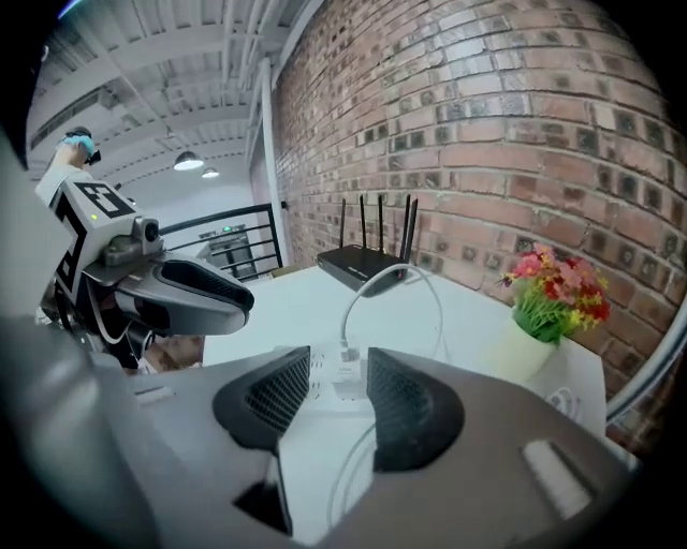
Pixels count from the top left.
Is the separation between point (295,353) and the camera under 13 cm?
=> Yes.
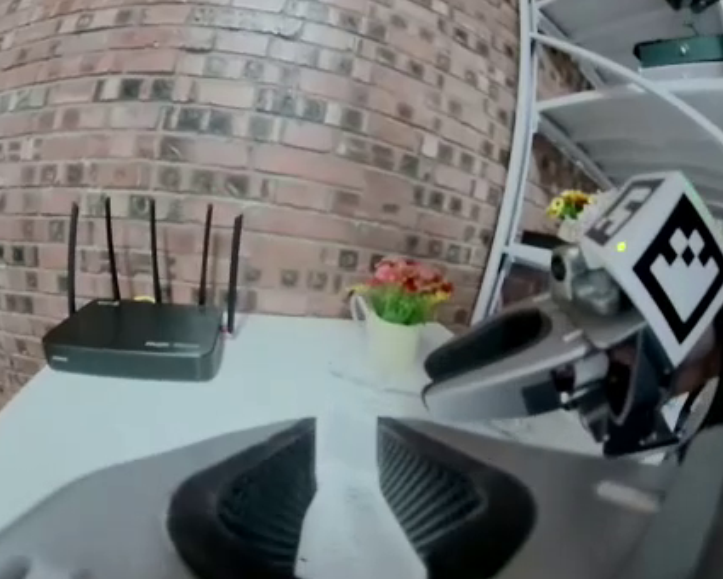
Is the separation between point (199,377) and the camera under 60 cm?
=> Yes.
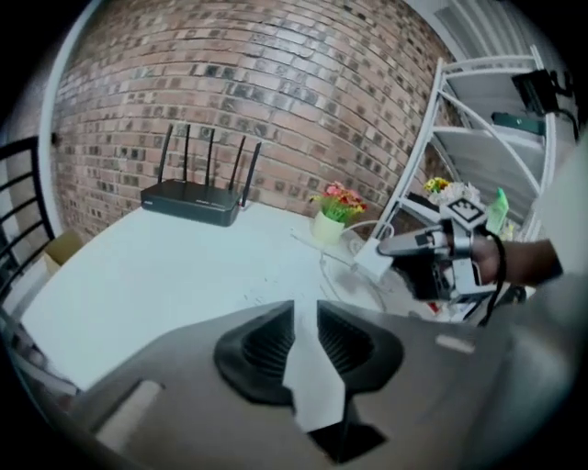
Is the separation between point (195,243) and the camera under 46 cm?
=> Yes.
